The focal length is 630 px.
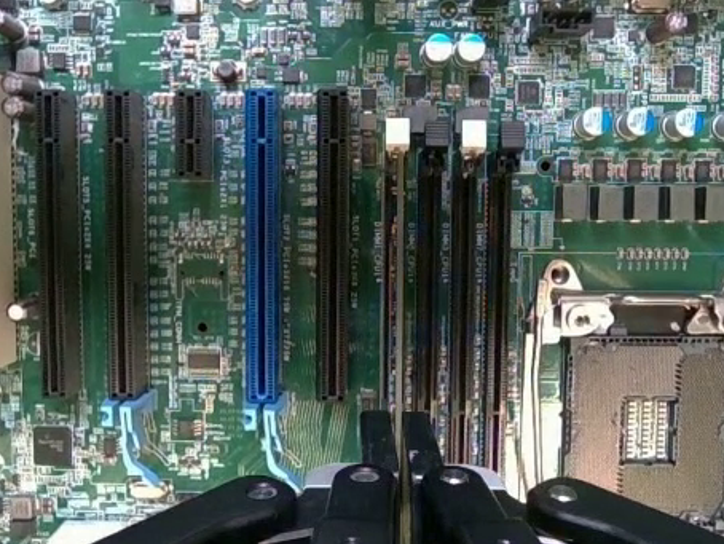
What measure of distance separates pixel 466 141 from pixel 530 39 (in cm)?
4.2

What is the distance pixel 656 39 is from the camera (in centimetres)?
18.2

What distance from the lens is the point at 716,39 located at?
184mm

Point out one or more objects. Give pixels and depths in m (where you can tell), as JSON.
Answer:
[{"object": "ram", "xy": [396, 398]}, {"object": "bare processor socket", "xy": [648, 415], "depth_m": 0.192}, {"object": "white latch", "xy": [396, 133], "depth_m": 0.168}]

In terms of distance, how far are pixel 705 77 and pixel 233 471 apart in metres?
0.186

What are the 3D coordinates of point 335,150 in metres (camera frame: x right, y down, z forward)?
(-0.008, -0.035, 0.179)

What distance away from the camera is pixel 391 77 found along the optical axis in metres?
0.185

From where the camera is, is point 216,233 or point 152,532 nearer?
point 152,532

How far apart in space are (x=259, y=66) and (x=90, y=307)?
0.089 meters

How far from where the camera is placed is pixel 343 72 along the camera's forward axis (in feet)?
0.605

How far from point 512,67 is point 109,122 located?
0.389ft

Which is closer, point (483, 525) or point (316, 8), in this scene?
point (483, 525)

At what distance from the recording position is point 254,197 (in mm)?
179

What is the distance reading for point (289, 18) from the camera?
183 millimetres

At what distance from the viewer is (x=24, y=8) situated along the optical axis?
18.1 cm

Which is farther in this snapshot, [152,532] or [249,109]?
[249,109]

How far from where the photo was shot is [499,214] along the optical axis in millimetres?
185

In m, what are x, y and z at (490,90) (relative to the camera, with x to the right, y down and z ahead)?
(0.038, -0.054, 0.185)
